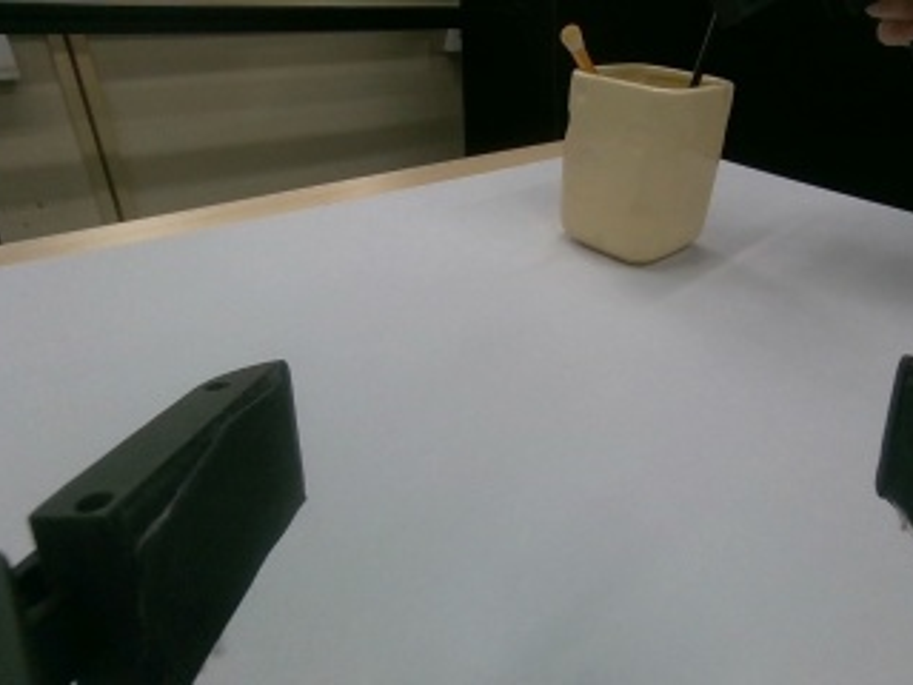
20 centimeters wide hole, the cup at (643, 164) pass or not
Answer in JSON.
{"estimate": true}
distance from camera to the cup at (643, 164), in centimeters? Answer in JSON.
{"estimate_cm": 36.3}
